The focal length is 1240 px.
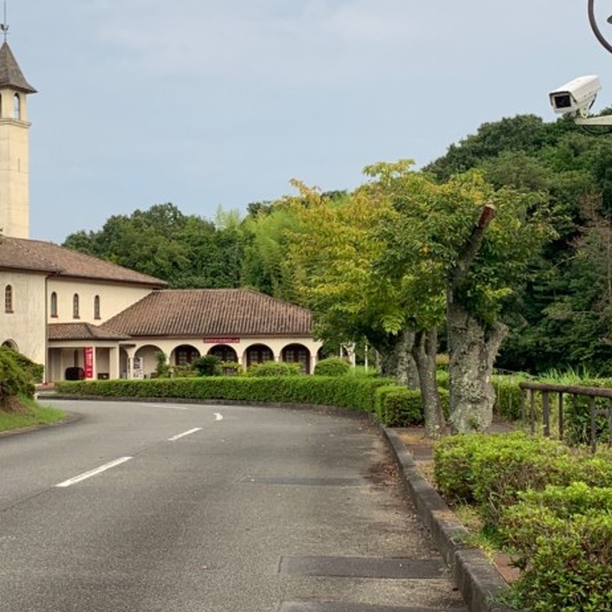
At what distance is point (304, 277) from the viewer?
39440 millimetres

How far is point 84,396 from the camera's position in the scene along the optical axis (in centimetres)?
6367

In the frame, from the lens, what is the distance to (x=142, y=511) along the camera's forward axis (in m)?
12.9

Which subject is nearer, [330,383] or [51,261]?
[330,383]

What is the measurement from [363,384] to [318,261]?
9.03 m

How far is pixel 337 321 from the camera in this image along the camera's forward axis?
33.7 meters

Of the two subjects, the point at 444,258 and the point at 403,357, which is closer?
the point at 444,258

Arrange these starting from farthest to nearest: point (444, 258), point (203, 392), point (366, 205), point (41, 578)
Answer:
point (203, 392)
point (366, 205)
point (444, 258)
point (41, 578)

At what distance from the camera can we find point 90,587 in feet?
28.2

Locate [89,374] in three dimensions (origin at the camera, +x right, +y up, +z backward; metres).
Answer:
(-13.16, -4.16, -74.56)

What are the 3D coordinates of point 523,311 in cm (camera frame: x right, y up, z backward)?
(1313, -36, -7681)

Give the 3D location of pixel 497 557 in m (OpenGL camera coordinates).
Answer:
(1.35, -1.78, -8.96)

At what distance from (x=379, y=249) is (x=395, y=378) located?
39.2 ft

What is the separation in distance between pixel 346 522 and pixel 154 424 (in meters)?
19.4

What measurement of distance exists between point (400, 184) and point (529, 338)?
51088 mm

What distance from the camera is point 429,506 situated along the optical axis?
12.3 m

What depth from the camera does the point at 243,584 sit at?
8.93m

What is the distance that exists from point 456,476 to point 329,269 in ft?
67.9

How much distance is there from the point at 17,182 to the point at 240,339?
16380 mm

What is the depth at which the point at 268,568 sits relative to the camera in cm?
965

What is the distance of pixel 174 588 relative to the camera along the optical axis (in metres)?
8.66

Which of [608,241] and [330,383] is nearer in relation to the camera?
[330,383]

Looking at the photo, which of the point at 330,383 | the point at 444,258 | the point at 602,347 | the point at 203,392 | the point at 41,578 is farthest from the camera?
the point at 602,347
